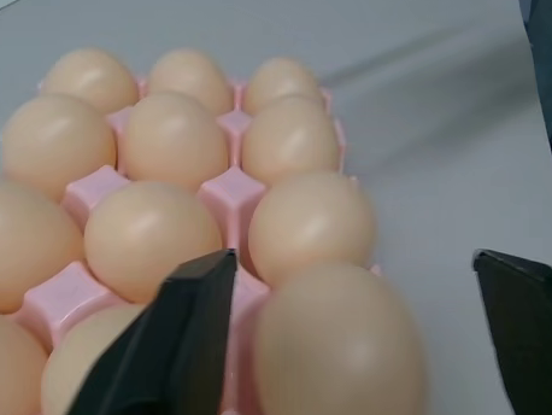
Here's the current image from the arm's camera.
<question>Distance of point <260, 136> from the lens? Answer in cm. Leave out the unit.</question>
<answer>17.9</answer>
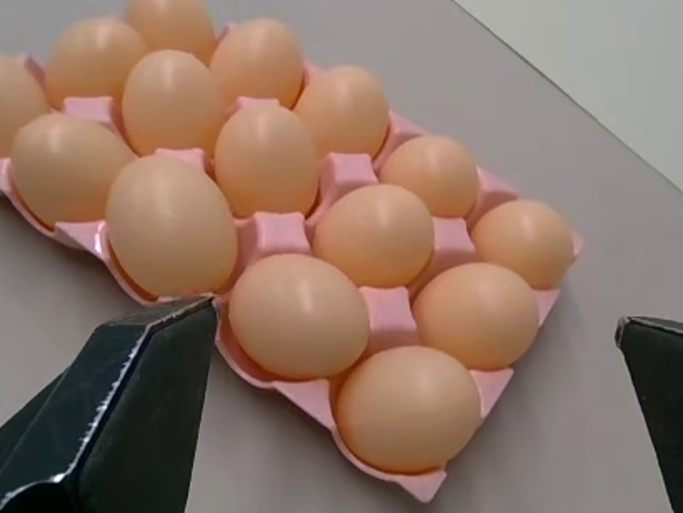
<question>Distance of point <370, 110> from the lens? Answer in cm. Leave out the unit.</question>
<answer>27.4</answer>
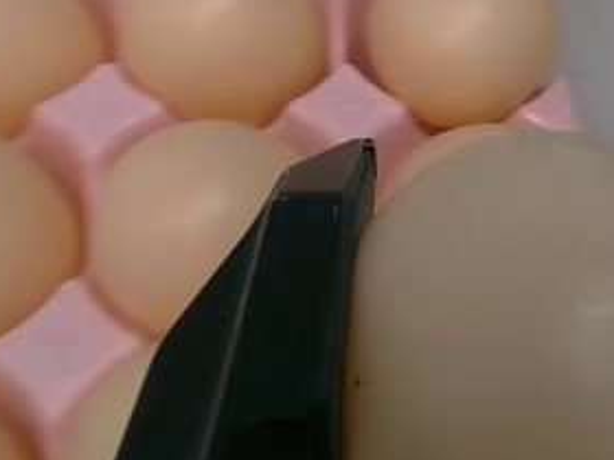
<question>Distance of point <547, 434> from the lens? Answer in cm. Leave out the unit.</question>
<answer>6.5</answer>
